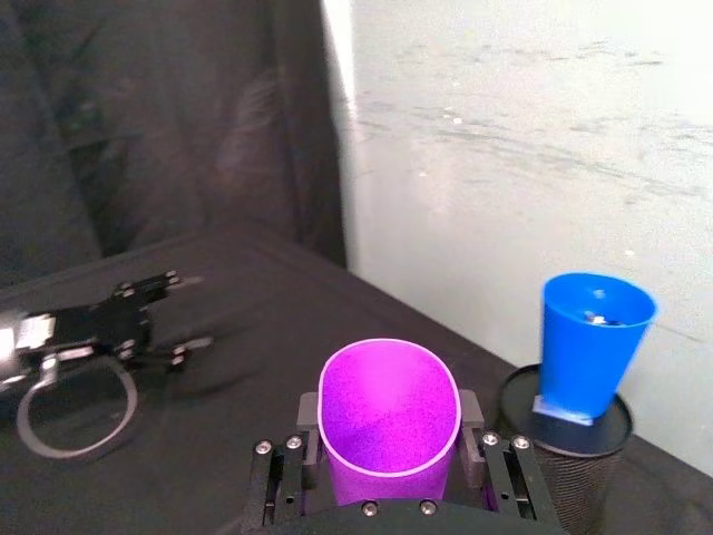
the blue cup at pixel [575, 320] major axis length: 4 inches
